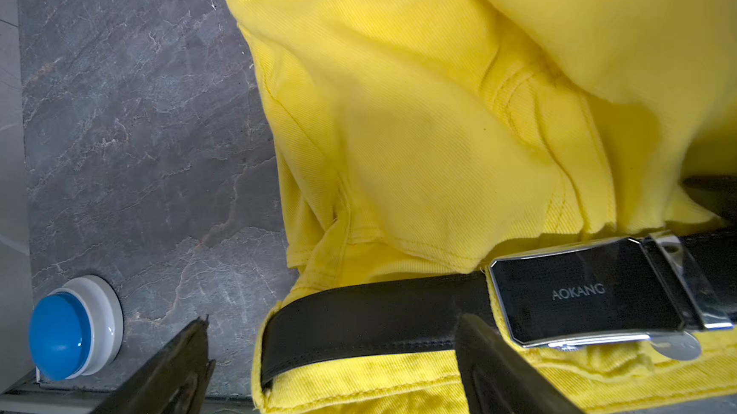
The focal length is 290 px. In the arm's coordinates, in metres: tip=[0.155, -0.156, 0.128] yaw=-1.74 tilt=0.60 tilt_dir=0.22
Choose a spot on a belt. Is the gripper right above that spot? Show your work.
Belt: at (655, 287)
Where the gripper would land: (359, 290)
Error right in the image ≈ 0.135 m
Error up in the image ≈ 0.005 m
Image right, in the arm's axes = (cos(yaw), sin(yaw)) = (cos(-1.74), sin(-1.74)) = (-0.168, -0.986)
Image up, in the arm's axes = (-sin(yaw), cos(yaw)) = (0.986, -0.168)
Move = error right · image right + error up · image up = 0.135 · (-0.168, -0.986) + 0.005 · (0.986, -0.168) = (-0.018, -0.134) m
Goal = tip + move = (0.155, -0.156) + (-0.018, -0.134) = (0.137, -0.290) m
Distance to move = √((-0.018)² + (-0.134)²) = 0.135 m
Lined up (within 0.02 m)? 0.135 ≥ 0.02, so no
